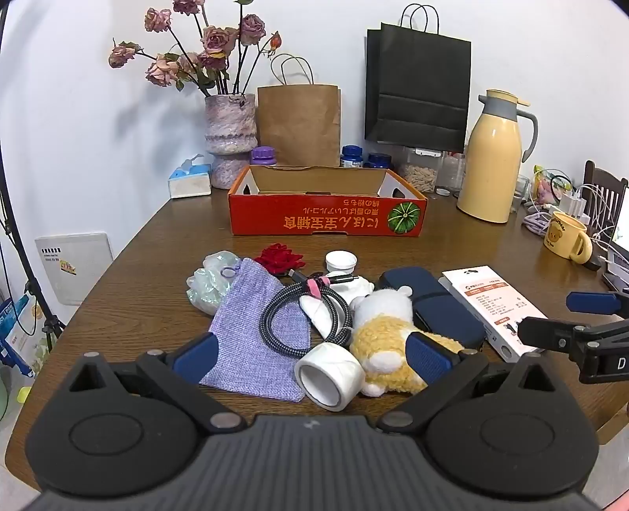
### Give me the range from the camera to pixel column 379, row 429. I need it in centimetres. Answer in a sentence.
Pixel column 379, row 429 sits 5.8 cm from the camera.

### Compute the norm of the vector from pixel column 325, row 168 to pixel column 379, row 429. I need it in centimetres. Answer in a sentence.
The 3D distance between pixel column 325, row 168 and pixel column 379, row 429 comes to 63.1 cm.

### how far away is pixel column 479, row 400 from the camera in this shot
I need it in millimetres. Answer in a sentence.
Pixel column 479, row 400 is at a depth of 61 mm.

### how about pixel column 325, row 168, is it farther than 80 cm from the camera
No

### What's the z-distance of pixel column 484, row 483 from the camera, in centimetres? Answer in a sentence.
The z-distance from the camera to pixel column 484, row 483 is 3.4 cm.

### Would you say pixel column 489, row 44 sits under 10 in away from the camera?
No

